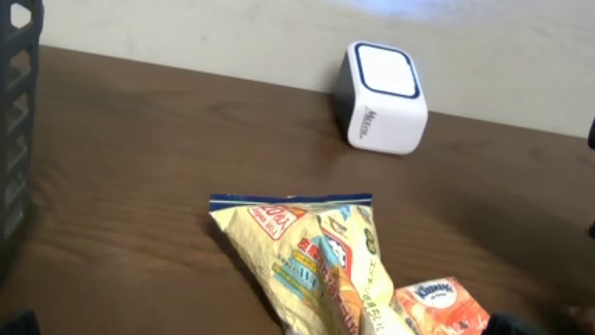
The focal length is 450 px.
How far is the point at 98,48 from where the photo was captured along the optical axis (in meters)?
0.559

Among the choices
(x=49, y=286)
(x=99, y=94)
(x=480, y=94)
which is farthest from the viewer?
(x=480, y=94)

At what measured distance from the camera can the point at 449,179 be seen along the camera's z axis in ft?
1.738

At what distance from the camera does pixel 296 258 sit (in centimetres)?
28.9

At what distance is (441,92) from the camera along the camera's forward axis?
0.675 metres

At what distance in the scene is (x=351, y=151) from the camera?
0.523 metres

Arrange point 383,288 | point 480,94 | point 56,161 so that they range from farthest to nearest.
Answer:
point 480,94, point 56,161, point 383,288

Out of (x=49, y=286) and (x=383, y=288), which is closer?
(x=49, y=286)

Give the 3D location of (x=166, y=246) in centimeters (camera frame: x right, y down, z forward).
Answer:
(-9.8, 5.9, 32.8)

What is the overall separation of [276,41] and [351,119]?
164 mm

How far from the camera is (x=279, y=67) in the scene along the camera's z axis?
61.3cm

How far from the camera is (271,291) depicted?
11.38 inches

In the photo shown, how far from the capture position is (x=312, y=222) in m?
0.304

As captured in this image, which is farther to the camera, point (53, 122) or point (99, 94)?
point (99, 94)

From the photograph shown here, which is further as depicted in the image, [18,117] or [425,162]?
[425,162]

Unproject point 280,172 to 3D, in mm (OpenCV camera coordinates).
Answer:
(-17, 5, 448)

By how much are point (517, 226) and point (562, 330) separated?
13.1cm

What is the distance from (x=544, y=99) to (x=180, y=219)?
1.966ft

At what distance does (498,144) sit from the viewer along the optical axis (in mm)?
656

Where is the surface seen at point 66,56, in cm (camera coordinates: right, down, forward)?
(-28.4, -13.6, 53.4)

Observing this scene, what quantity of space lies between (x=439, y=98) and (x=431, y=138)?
0.329 ft

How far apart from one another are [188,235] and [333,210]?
0.372 feet

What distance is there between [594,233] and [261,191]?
0.266 metres
